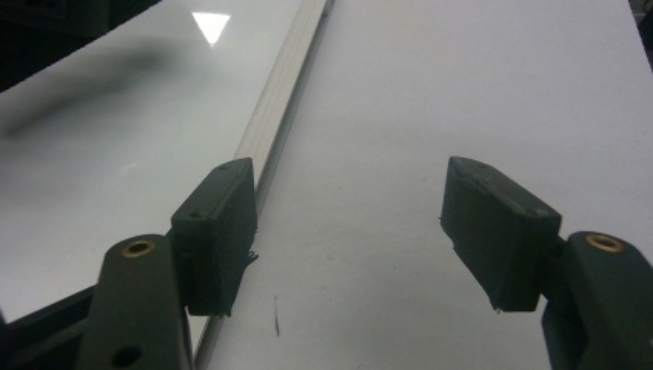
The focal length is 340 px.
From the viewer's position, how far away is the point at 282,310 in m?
0.132

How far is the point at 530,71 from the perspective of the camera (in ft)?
0.613

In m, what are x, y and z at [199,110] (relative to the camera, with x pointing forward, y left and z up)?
(0.189, 0.072, 0.042)

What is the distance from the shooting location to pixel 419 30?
0.699 ft

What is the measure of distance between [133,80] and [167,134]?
57 mm

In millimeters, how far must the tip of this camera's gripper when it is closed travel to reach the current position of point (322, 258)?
40

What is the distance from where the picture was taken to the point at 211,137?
0.584ft

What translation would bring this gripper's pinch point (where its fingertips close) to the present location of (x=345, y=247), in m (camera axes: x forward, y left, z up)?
(0.031, 0.000, -0.020)

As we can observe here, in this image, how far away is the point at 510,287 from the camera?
0.074m

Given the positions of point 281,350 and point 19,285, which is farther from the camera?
point 19,285

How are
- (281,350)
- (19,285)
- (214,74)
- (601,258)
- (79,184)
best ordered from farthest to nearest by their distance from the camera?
(214,74) > (79,184) > (19,285) > (281,350) > (601,258)

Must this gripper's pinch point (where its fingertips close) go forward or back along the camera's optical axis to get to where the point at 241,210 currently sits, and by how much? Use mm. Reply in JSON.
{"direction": "back", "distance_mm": 25}

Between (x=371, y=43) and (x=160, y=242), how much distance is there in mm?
183

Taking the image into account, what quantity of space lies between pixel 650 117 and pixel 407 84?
0.119 metres

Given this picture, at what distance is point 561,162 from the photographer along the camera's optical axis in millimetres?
155

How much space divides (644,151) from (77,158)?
0.931 ft

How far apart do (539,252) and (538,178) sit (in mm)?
98

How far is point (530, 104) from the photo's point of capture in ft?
0.574

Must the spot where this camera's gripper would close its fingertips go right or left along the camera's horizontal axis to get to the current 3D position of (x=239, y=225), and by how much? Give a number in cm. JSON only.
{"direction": "left", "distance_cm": 3.1}

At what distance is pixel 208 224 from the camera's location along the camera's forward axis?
69 mm

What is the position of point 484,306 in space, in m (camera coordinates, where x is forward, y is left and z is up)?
(0.127, -0.060, -0.046)

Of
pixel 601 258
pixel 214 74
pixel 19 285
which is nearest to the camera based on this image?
pixel 601 258

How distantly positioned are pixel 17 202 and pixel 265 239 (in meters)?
0.132

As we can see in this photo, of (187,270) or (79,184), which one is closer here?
(187,270)

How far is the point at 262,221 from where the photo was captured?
153 mm

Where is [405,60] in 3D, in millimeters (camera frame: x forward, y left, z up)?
(199, -48, 74)

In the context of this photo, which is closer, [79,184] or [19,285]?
[19,285]
